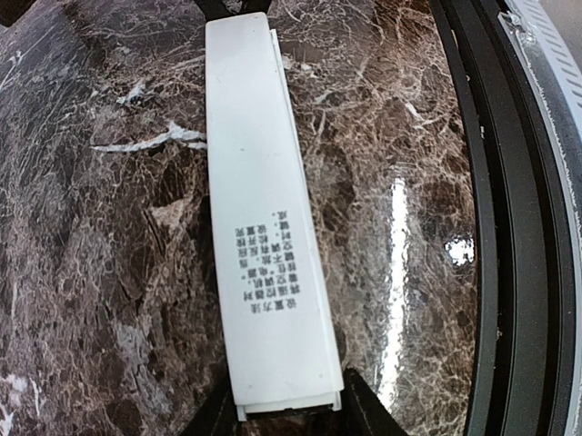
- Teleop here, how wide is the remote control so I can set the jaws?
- About 2.9cm
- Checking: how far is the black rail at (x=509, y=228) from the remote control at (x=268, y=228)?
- About 10.4cm
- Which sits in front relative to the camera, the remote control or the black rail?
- The remote control
